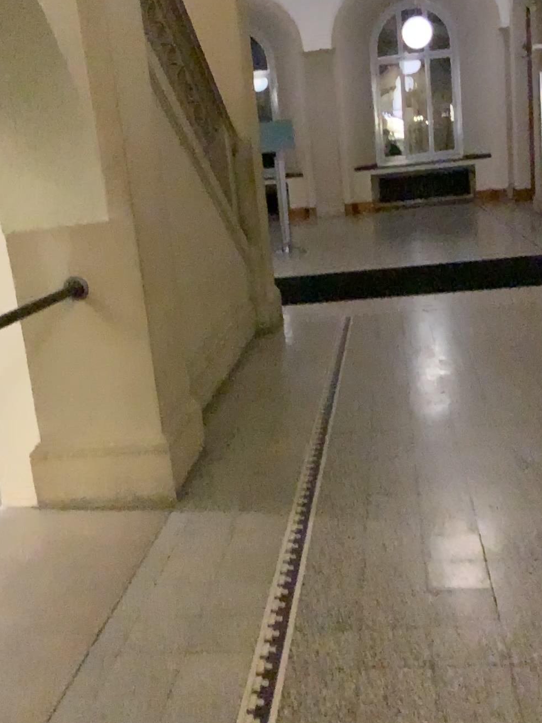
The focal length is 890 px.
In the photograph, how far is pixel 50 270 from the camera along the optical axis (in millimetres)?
3598

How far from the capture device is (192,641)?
8.52 ft

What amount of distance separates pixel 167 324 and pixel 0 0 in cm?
151

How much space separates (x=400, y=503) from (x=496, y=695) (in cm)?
123

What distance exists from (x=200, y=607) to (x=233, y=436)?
164 cm

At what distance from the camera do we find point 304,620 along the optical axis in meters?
2.66

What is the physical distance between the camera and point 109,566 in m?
3.12

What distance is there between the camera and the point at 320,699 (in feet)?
7.44

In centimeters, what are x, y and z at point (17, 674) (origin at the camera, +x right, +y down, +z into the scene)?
(-71, 87, 251)

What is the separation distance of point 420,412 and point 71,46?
7.84 ft

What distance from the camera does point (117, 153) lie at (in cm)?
344

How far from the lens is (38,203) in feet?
11.6

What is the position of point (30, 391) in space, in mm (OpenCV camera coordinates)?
(-1020, 126, 3774)

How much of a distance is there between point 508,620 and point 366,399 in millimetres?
2260

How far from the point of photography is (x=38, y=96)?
3.28 metres

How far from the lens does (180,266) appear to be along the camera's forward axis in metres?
4.62

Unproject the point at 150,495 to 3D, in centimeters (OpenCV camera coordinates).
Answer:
(-50, 56, 371)
